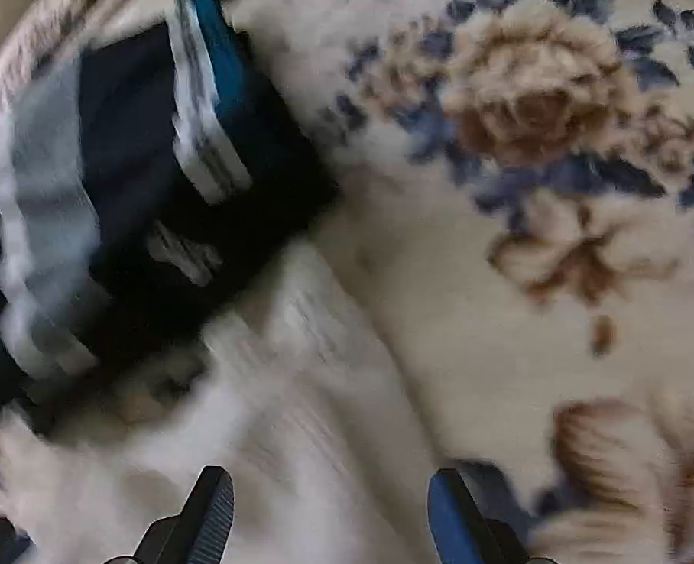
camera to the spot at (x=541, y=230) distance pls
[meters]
0.193
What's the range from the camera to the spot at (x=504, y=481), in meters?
0.171
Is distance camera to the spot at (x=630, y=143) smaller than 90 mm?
no
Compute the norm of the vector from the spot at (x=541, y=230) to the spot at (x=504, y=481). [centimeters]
10.7
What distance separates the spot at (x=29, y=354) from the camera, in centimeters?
23.0
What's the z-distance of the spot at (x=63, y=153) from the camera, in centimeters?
25.4
